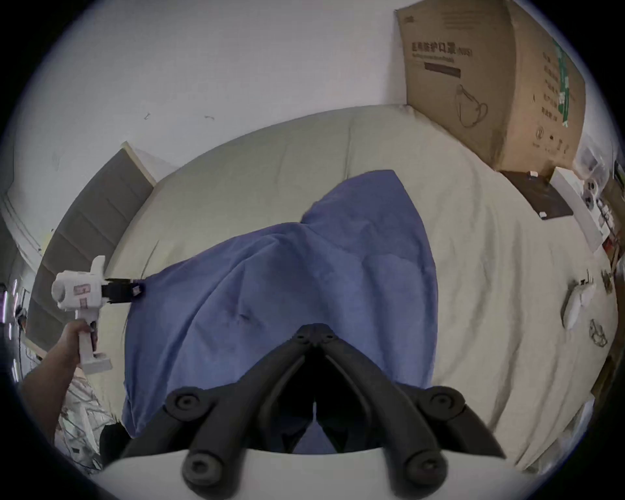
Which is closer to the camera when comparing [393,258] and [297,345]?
[297,345]

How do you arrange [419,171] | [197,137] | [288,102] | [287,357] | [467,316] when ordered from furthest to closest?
[197,137]
[288,102]
[419,171]
[467,316]
[287,357]

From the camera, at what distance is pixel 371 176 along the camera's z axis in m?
0.313

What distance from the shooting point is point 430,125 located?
0.432 m

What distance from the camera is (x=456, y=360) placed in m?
0.134

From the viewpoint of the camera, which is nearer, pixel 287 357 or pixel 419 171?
pixel 287 357

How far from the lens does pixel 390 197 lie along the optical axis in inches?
10.83

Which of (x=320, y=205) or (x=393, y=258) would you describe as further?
(x=320, y=205)

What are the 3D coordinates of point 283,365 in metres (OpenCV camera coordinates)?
(-0.013, 0.049, 0.068)

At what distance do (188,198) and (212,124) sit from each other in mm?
498

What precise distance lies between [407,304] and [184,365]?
306 mm

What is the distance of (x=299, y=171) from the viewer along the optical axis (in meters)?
0.389

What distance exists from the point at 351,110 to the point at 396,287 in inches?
29.50

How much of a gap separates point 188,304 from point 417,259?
340 millimetres

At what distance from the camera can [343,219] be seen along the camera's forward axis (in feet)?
0.870

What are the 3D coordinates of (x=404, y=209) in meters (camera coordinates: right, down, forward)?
(0.140, -0.062, 0.256)

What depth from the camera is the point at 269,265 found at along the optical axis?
0.239 meters

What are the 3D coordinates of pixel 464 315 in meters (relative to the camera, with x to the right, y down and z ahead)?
(0.174, 0.075, 0.156)

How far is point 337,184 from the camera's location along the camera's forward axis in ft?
1.086

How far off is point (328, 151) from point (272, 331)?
0.412 metres

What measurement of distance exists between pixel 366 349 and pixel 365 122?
63.1 centimetres

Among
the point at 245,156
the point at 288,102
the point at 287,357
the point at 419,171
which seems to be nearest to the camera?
the point at 287,357

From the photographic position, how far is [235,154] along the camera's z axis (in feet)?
1.932
